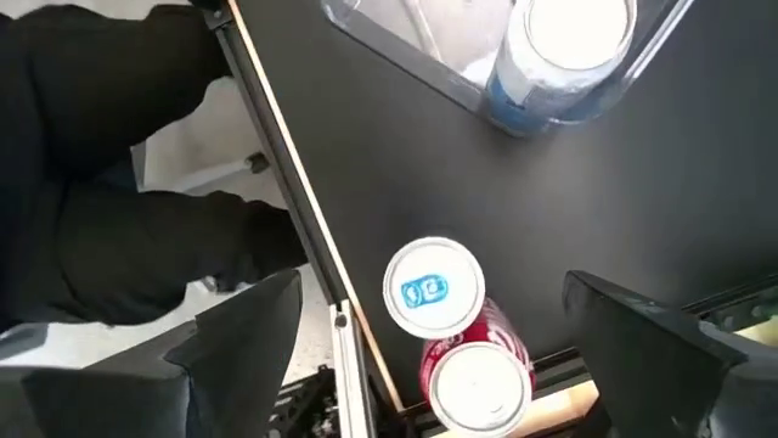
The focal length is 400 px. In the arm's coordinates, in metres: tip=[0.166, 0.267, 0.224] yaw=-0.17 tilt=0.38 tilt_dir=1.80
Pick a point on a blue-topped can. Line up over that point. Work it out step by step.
Blue-topped can: pixel (433, 290)
Where the gripper would land: (443, 256)
Gap right in the picture ≈ -0.005 m
Gap up in the picture ≈ -0.016 m
Picture right, in the arm's axes = (cos(yaw), sin(yaw)) = (cos(-0.17), sin(-0.17)) = (0.986, -0.169)
Picture up, in the arm's axes = (-sin(yaw), cos(yaw)) = (0.169, 0.986)
Move = gap right × picture right + gap up × picture up = -0.005 × (0.986, -0.169) + (-0.016) × (0.169, 0.986) = (-0.008, -0.015) m
New position = tip + move = (0.166, 0.267) + (-0.008, -0.015) = (0.158, 0.252) m
Length of the move = √((-0.008)² + (-0.015)²) = 0.017 m
Lined up before the move (within 0.02 m)? 0.017 < 0.02, so yes
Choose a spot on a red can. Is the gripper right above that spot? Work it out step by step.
Red can: pixel (478, 377)
Where the gripper would land: (443, 256)
Gap right in the picture ≈ 0.018 m
Gap up in the picture ≈ -0.065 m
Picture right, in the arm's axes = (cos(yaw), sin(yaw)) = (cos(-0.17), sin(-0.17)) = (0.986, -0.169)
Picture up, in the arm's axes = (-sin(yaw), cos(yaw)) = (0.169, 0.986)
Move = gap right × picture right + gap up × picture up = 0.018 × (0.986, -0.169) + (-0.065) × (0.169, 0.986) = (0.007, -0.067) m
New position = tip + move = (0.166, 0.267) + (0.007, -0.067) = (0.173, 0.200) m
Length of the move = √(0.007² + (-0.067)²) = 0.067 m
Lined up (within 0.02 m)? 0.067 ≥ 0.02, so no
